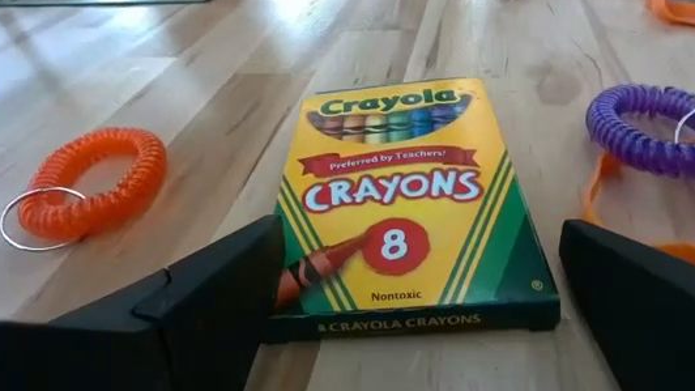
### In this gripper-camera shot, is the orange coil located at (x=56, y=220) positioned more than 2in from the fingertips, measured point to point? Answer yes or no.
Yes

### What horizontal direction, left or right, takes the orange coil to the face-up crayon box located at (x=416, y=259) in this picture?
Right

